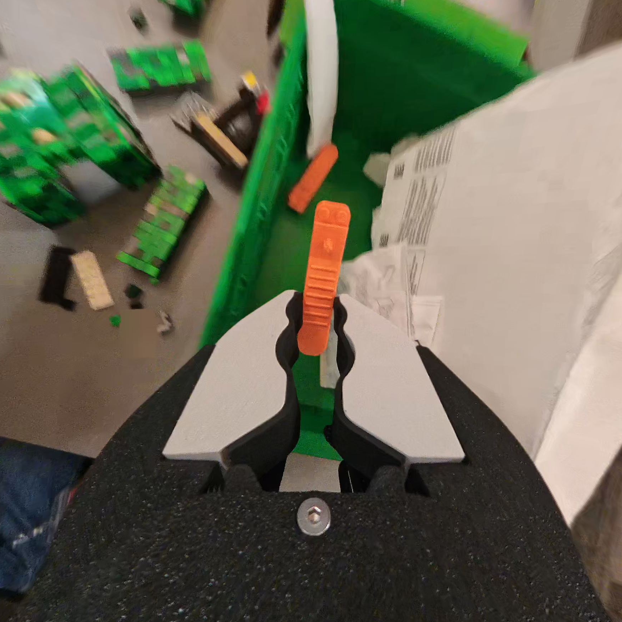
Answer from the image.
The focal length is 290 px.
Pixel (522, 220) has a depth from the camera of fifteen centimetres.
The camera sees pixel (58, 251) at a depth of twenty-five centimetres.
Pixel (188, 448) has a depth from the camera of six centimetres.
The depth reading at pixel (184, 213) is twenty-six centimetres.
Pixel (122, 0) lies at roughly twenty-eight centimetres from the camera.
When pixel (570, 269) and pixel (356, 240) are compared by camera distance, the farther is pixel (356, 240).
